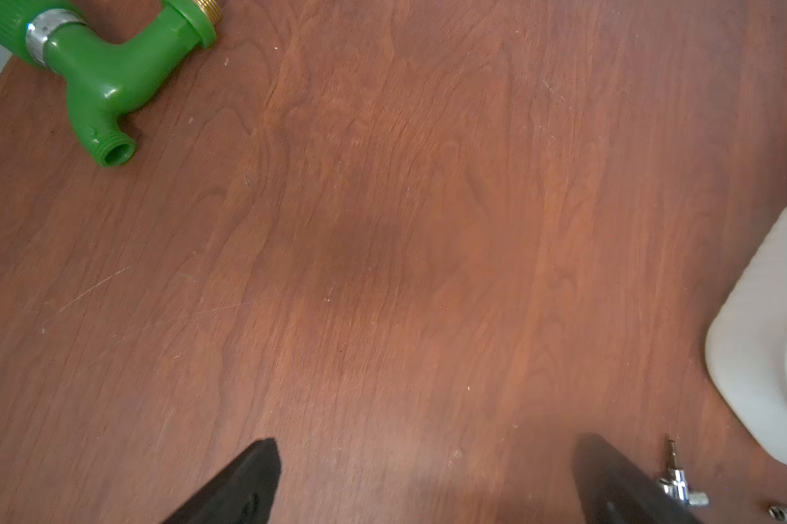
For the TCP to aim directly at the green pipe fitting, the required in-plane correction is 0.164m left and 0.096m up.
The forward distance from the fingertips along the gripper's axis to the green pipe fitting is 0.125m.
